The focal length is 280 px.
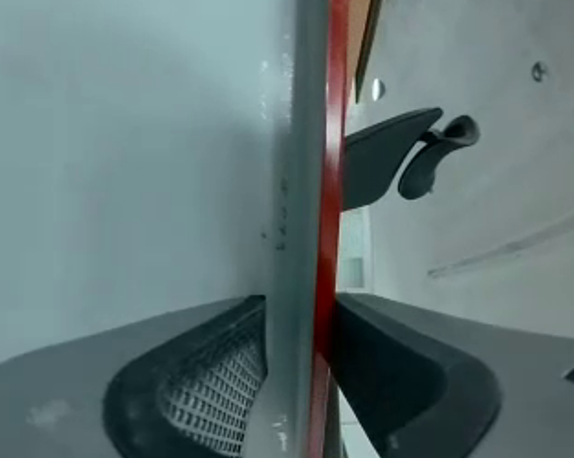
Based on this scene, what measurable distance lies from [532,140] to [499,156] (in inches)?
27.28

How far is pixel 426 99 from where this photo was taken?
5.18 meters

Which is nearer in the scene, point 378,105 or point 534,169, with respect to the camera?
point 534,169

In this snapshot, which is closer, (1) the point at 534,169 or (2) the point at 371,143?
(2) the point at 371,143

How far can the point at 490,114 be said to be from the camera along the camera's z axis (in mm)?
3369

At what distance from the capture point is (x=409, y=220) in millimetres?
5752

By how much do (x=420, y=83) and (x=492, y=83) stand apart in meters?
2.28

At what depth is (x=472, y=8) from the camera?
3.03m

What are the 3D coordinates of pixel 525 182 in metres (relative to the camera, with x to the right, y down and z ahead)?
(3.028, -0.436, 2.845)

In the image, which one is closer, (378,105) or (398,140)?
(398,140)

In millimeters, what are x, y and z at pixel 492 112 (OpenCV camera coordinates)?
(3124, -1603, 3325)

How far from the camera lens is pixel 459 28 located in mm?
3540

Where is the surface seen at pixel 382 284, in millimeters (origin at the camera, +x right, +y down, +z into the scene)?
(1893, 1169, 5526)

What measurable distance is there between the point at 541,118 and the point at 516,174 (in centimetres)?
84.4

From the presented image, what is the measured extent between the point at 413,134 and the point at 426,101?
5.95 meters

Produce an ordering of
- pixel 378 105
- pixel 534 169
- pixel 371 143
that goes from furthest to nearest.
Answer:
pixel 378 105, pixel 534 169, pixel 371 143

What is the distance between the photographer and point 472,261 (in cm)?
413.7

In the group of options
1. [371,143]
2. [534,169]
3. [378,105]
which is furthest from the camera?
[378,105]

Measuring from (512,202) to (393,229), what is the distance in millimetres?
2805

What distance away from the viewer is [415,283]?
5.47 metres

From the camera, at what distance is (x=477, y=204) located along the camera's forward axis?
3.96 m

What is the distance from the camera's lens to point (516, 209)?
307.0 centimetres

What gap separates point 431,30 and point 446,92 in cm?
140.4
